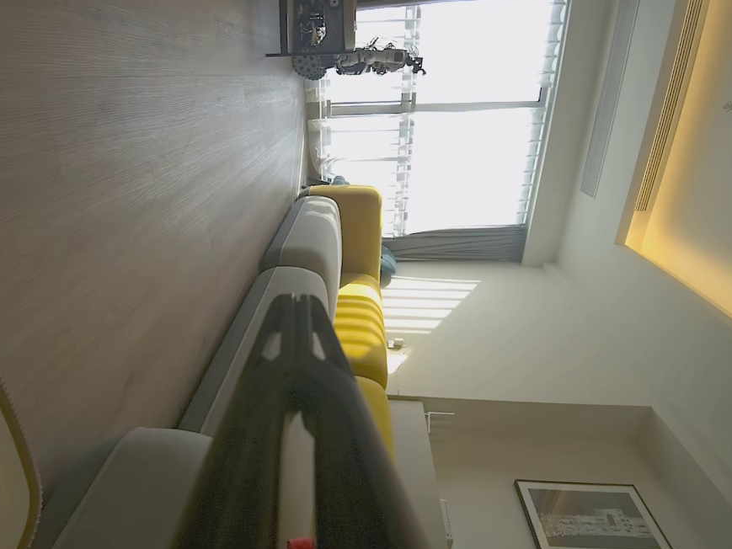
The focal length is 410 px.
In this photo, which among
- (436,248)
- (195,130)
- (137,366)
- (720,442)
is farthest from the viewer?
(436,248)

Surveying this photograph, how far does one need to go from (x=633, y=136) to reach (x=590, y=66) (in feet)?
2.499

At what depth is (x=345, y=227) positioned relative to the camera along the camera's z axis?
2979 mm

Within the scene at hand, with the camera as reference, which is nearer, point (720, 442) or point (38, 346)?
point (38, 346)

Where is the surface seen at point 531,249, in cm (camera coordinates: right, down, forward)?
(155.2, -24.3, 411.1)

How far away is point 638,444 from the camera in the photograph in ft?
8.742

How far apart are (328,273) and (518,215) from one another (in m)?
2.805

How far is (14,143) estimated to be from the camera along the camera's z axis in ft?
1.626

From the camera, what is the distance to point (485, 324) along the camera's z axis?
3.179m

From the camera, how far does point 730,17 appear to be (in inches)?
97.68

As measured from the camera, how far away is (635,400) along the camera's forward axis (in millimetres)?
2623

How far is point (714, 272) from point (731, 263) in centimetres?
13.3

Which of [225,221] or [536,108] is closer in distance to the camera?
[225,221]

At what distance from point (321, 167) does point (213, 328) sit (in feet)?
8.419

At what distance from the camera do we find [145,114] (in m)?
0.845

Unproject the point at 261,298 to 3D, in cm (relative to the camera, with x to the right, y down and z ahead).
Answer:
(-40.2, 9.2, 153.9)

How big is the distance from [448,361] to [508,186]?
6.830 ft

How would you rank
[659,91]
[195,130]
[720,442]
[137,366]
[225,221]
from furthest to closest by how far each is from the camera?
[659,91], [720,442], [225,221], [195,130], [137,366]

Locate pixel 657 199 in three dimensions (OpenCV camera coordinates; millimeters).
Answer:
(2104, -547, 3203)

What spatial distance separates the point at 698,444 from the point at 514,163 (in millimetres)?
2540

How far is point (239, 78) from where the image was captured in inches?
60.98

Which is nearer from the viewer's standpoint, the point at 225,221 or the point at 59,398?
the point at 59,398

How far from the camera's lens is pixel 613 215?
11.138ft
